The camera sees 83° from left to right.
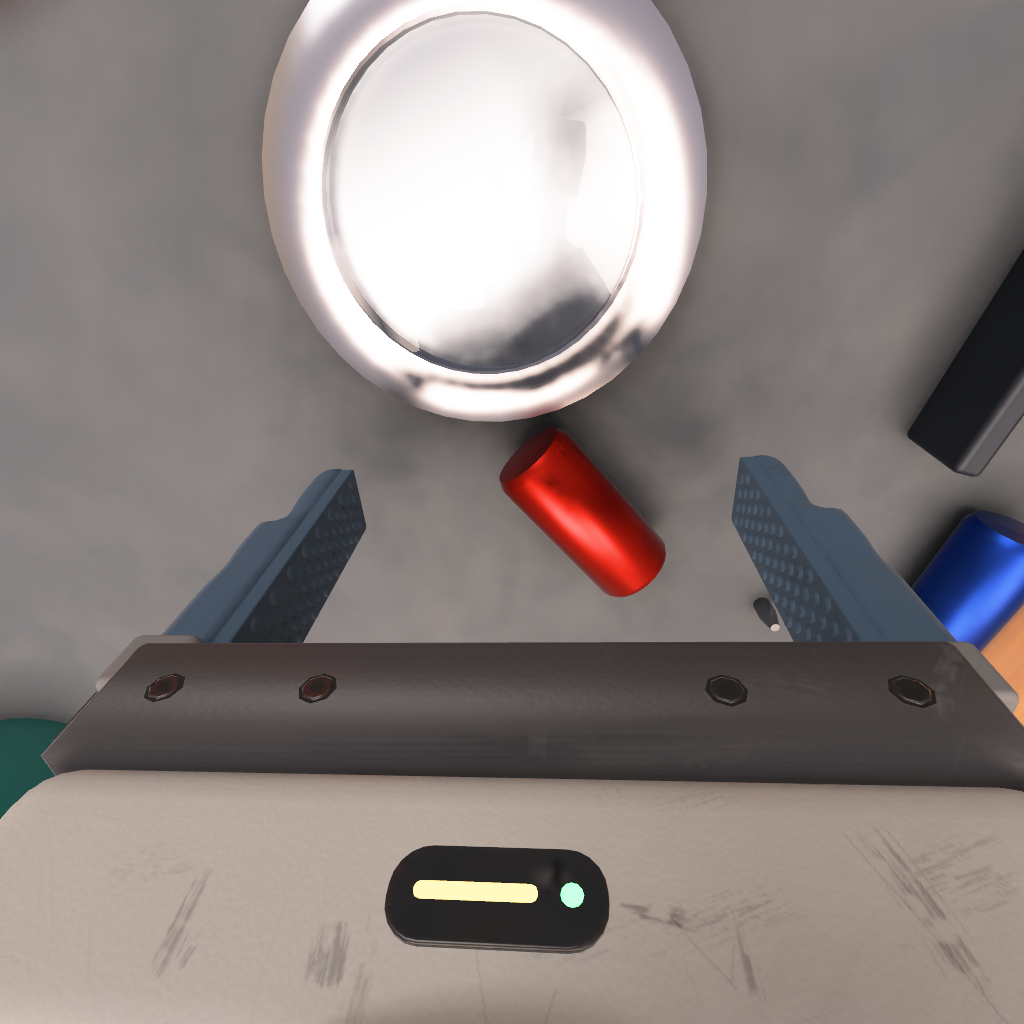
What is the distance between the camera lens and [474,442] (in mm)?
185

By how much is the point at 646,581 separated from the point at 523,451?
5.5cm

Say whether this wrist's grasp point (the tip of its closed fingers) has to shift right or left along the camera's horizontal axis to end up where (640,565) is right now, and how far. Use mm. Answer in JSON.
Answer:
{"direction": "right", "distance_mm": 31}

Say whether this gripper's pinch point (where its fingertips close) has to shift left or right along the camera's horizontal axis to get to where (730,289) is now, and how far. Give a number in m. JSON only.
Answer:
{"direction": "right", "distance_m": 0.051}

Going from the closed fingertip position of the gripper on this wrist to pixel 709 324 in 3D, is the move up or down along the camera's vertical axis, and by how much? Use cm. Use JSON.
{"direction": "up", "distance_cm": 4.8}

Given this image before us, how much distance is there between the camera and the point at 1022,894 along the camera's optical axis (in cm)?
4.7

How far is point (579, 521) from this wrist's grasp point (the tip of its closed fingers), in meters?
0.014

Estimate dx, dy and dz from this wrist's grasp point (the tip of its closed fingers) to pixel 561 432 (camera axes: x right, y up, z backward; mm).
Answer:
(6, 18, -4)

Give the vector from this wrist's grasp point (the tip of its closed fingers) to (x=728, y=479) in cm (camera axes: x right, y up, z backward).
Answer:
(6.1, 0.5, -2.2)

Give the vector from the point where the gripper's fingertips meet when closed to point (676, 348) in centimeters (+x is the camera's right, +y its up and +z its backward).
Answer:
(3.9, 4.2, -0.2)

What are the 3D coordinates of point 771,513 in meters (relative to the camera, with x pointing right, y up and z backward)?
(0.059, 0.000, -0.131)

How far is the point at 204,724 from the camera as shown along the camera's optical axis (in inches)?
2.72

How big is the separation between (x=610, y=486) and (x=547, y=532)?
0.024 meters

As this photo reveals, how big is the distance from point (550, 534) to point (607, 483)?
2.3cm

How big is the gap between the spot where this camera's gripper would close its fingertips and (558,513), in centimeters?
0.8

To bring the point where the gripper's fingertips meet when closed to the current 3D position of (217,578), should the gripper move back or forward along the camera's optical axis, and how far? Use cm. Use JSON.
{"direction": "back", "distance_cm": 4.5}

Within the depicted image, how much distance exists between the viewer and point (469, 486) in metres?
0.193

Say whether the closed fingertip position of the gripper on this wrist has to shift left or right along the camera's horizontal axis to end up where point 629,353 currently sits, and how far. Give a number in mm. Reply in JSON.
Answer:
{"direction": "right", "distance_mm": 24}

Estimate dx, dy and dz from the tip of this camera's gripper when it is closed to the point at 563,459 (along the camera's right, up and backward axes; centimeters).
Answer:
(0.6, 1.0, 0.2)

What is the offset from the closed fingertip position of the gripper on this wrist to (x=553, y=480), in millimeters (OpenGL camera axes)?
(3, 4, 2)
